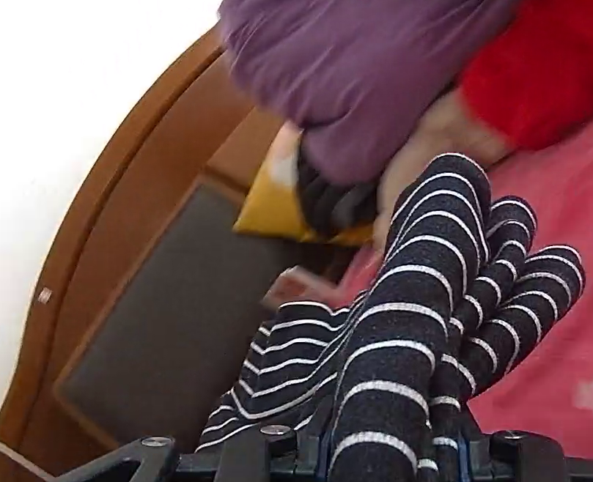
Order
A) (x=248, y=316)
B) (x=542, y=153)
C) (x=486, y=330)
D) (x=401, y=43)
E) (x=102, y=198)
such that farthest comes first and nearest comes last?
(x=102, y=198) > (x=248, y=316) > (x=401, y=43) > (x=542, y=153) > (x=486, y=330)

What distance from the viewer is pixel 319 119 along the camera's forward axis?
0.653 metres

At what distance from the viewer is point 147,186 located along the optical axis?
1.162 m

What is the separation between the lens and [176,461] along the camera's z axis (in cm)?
9.0

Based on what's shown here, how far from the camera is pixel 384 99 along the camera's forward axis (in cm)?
59.8

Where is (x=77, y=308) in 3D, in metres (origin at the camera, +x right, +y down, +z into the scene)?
(-0.467, 0.132, 1.084)

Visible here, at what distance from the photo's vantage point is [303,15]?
62.3 cm

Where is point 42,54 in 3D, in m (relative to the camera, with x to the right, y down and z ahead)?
(-0.638, -0.458, 1.190)

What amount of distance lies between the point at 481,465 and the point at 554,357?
22.7cm

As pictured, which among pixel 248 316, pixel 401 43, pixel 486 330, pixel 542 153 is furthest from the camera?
pixel 248 316

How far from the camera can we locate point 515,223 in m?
0.171

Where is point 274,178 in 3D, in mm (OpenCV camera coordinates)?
(-41, -113, 986)

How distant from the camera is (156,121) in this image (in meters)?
1.202

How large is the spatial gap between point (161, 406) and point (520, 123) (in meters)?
0.777

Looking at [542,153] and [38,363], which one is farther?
[38,363]

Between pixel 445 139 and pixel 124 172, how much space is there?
2.636ft

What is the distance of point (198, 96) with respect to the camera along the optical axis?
1231 millimetres

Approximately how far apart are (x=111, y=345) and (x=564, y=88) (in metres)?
0.882

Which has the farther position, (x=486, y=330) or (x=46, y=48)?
(x=46, y=48)

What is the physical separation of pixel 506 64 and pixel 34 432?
114.9 cm

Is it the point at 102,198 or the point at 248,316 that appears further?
the point at 102,198

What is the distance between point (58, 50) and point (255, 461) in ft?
4.450

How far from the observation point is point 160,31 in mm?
1268
